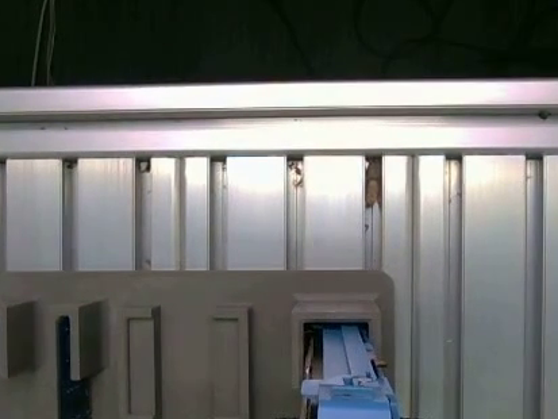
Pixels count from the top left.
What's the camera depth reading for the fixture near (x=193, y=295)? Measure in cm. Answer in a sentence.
It's about 26.8 centimetres away.
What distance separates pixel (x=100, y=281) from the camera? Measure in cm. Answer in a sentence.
Its depth is about 27.3 centimetres.
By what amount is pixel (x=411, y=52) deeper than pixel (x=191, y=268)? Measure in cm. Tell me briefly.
About 78.3 centimetres.
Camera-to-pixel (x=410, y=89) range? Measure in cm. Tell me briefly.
Somewhere near 26.7 centimetres.
